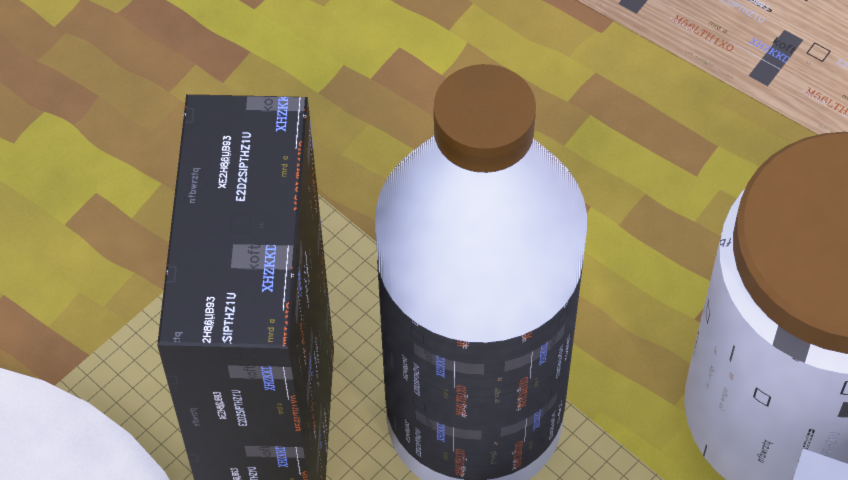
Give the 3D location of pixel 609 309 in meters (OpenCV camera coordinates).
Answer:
(0.074, 0.028, 0.775)

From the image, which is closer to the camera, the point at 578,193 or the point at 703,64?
the point at 578,193

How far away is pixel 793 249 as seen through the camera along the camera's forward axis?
0.63 meters

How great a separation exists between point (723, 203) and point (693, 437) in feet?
0.36

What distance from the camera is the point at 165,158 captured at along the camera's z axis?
2.668 ft

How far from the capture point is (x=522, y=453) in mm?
710

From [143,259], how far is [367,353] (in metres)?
0.10

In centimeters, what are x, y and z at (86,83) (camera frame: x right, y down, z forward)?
(-14.4, -6.7, 83.3)

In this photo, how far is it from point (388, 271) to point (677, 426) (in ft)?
0.58

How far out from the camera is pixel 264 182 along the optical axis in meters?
0.60

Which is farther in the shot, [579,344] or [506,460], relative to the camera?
[579,344]

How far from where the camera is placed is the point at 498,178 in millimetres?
582

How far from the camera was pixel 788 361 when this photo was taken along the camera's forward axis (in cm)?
63.6

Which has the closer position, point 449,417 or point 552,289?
point 552,289

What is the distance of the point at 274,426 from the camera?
61.7 cm

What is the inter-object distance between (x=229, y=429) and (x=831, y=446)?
21.2 centimetres

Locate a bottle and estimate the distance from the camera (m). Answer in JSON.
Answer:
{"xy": [479, 286], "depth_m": 0.603}

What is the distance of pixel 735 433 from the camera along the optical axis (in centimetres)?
69.9
